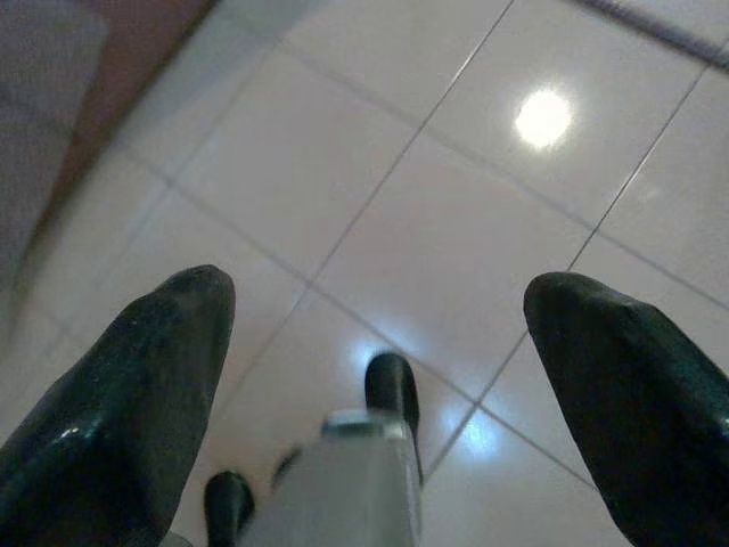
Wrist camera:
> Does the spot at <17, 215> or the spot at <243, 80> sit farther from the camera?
the spot at <243, 80>
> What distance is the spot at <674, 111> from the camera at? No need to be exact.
That's 636mm.
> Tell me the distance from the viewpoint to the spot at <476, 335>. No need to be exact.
It's 635mm away.
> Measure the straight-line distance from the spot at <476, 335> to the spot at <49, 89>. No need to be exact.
Somewhere around 655mm.
